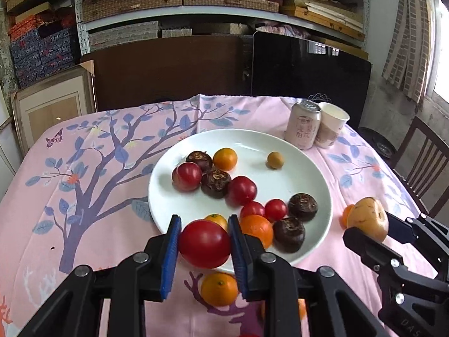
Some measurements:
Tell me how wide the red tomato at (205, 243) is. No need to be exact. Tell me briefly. It measures about 31 mm.
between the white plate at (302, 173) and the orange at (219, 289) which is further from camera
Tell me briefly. The white plate, by depth.
